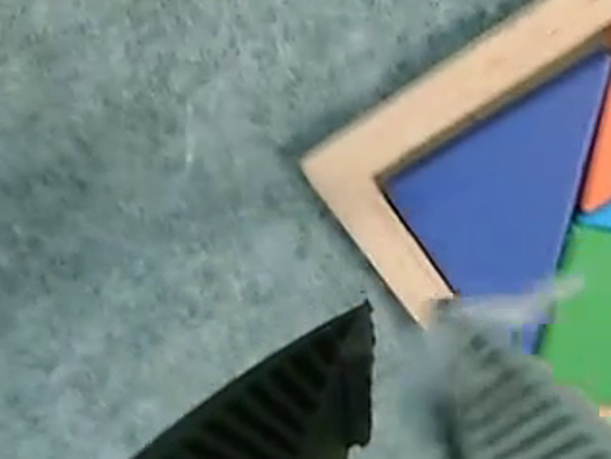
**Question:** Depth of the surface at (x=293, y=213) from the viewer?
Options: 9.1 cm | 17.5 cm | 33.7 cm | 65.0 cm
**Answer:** 17.5 cm

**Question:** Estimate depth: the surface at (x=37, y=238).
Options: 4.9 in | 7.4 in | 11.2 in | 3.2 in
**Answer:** 7.4 in

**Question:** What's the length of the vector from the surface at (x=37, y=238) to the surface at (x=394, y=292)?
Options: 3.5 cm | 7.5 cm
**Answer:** 7.5 cm

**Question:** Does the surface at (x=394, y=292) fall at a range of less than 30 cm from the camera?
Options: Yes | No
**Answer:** Yes

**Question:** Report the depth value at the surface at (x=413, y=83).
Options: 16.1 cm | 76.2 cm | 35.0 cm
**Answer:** 16.1 cm

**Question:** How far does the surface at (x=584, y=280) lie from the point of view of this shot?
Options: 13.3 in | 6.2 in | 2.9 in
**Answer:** 6.2 in

